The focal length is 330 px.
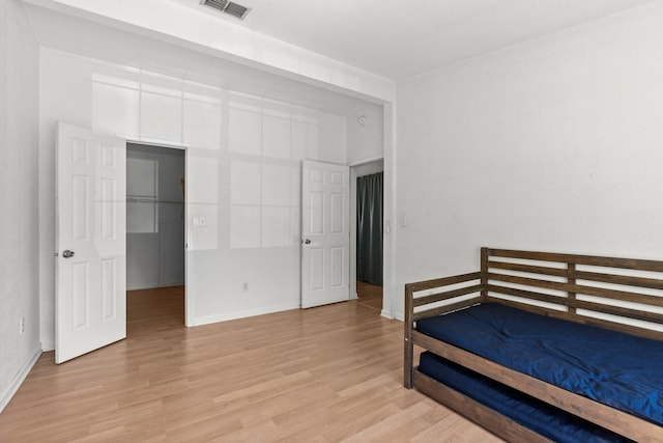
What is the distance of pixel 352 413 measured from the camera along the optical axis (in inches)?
80.7

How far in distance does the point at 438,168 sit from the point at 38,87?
12.8 ft

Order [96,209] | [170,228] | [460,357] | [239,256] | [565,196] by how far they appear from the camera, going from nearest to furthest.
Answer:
[460,357] → [565,196] → [96,209] → [239,256] → [170,228]

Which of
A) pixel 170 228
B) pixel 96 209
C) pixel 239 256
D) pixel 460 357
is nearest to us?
pixel 460 357

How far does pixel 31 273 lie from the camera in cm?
274

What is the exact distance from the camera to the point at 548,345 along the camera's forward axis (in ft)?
6.26

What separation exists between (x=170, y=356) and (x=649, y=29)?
4.47 metres

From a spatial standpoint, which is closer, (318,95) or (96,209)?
(96,209)

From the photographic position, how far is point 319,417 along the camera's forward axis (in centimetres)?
201

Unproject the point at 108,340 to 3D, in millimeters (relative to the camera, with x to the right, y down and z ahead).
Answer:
(-2150, 1147, 3131)

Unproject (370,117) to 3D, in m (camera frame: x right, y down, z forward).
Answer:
(0.54, -1.44, 4.52)

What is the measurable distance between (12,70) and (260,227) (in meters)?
2.61

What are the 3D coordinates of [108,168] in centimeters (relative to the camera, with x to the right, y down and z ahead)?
(-220, -52, 320)

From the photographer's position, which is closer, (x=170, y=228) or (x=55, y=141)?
(x=55, y=141)

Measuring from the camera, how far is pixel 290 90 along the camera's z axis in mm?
3947

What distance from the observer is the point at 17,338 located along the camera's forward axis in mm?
2371

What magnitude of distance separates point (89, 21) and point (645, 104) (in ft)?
13.5

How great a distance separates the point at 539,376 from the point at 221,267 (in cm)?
329

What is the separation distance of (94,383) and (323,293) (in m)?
2.78

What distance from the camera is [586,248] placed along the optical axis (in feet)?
8.21

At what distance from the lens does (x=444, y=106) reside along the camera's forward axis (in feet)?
11.4

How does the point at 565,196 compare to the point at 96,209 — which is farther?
the point at 96,209

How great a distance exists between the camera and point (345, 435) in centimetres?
184
